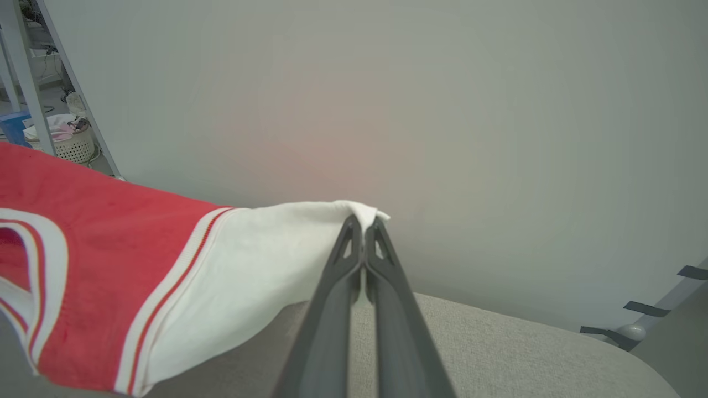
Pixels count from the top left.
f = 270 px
[INFO] which nearer pixel (x=514, y=216) or pixel (x=440, y=55): pixel (x=440, y=55)
[INFO] pixel (x=256, y=157) z-depth (centimetres): 51
[INFO] range to pixel (x=301, y=115) (centimetres): 43
[INFO] depth to pixel (x=182, y=19) (centimetres): 42
[INFO] lens-to-pixel (x=230, y=371) distance (centimetres): 24
[INFO] depth reading for pixel (x=378, y=55) (centimetres): 35
